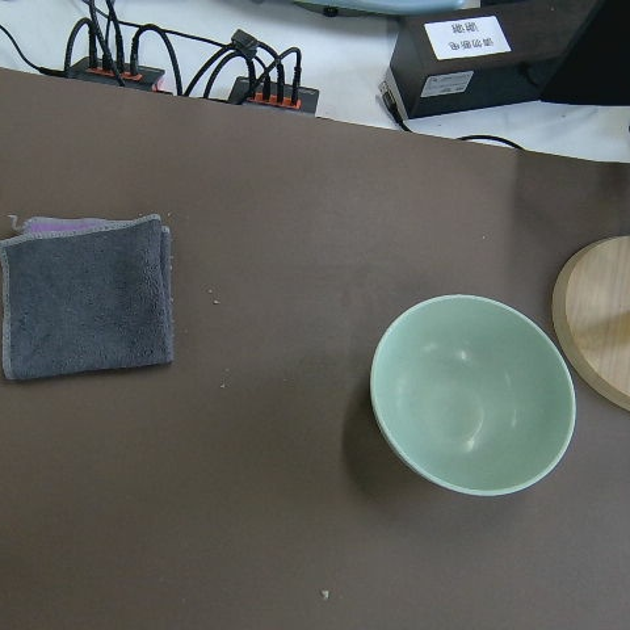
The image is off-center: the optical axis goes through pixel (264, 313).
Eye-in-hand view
Q: Using the camera axes x right, y down, z forward, what are the x, y, z coordinates of the wooden disc in millimeters?
A: (283, -30, 482)
